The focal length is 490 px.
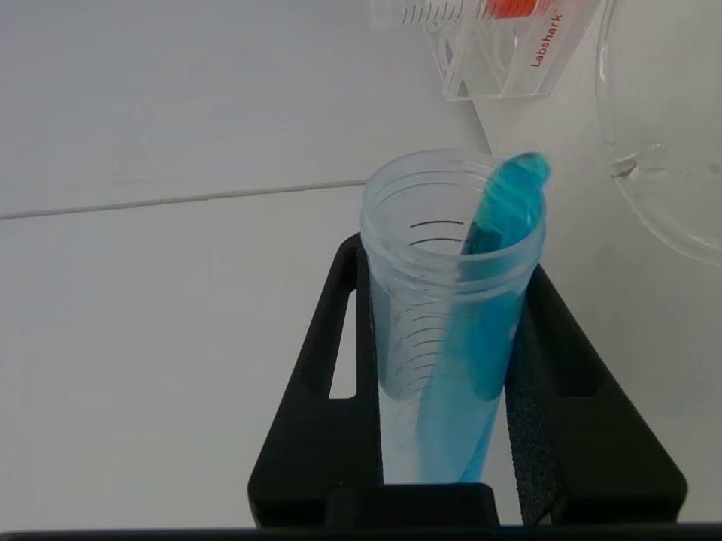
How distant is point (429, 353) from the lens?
103 millimetres

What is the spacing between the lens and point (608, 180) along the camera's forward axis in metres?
0.283

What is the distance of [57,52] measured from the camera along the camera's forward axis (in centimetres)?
41.9

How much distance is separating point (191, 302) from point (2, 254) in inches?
5.01

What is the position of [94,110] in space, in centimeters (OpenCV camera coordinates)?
(-21.0, -12.7, 39.7)

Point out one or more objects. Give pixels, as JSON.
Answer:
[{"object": "tube", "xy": [455, 300]}]

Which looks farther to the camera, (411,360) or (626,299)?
(626,299)

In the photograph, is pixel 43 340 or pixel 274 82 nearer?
pixel 43 340

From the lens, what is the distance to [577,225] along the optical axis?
1.066ft

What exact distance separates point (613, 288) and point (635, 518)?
276 mm

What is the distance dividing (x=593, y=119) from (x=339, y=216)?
192mm

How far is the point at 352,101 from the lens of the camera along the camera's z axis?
435 millimetres

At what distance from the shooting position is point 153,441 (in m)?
0.300

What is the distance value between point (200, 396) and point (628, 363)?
0.899ft

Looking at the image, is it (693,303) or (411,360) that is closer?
(411,360)

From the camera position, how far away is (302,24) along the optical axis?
1.537 ft

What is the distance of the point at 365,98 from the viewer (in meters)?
0.437

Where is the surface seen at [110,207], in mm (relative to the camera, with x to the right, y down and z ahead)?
(-180, -45, 363)
